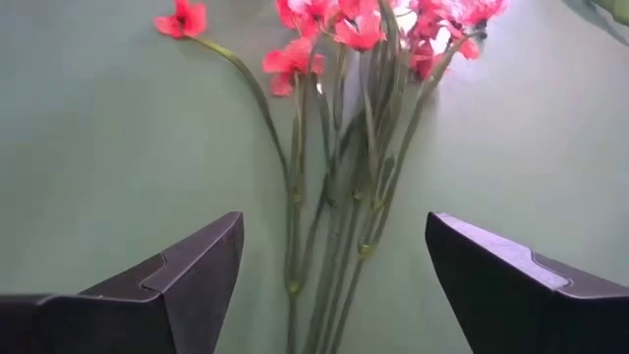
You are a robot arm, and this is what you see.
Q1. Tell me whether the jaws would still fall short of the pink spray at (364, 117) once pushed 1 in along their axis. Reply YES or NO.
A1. YES

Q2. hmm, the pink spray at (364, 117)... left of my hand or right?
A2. right

